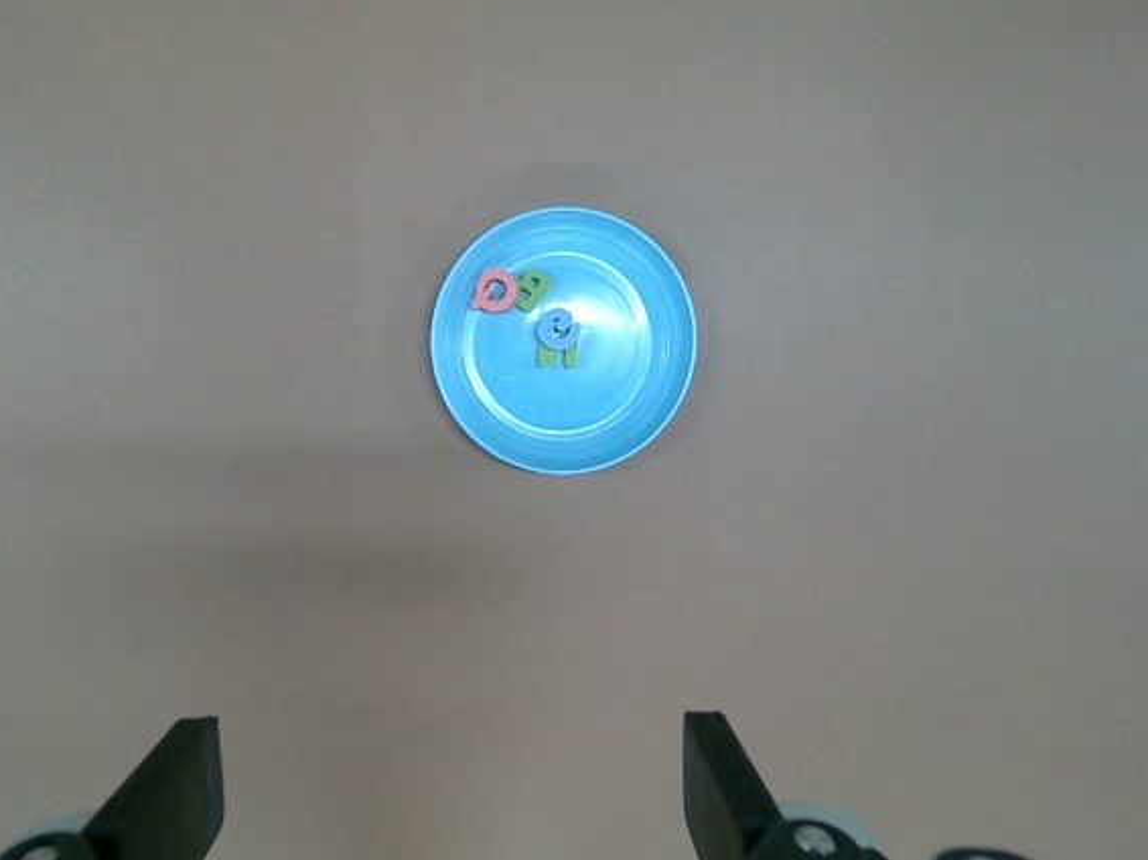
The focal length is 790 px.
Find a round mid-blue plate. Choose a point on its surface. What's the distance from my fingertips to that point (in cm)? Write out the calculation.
Where the fingertips would meet: pixel (451, 727), depth: about 16.4 cm
Round mid-blue plate: pixel (564, 321), depth: about 59.6 cm
Ahead = object depth - fingertip depth = 59.6 - 16.4 = 43.2 cm
Right of the fingertips: about 5.7 cm
Down from the fingertips: about -15.1 cm
Total distance = sqrt(ahead^2 + right^2 + down^2) = sqrt(43.2^2 + 5.7^2 + (-15.1)^2) = 46.1 cm
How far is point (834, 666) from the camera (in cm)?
62.5
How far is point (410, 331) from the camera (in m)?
0.611
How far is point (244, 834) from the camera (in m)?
0.653
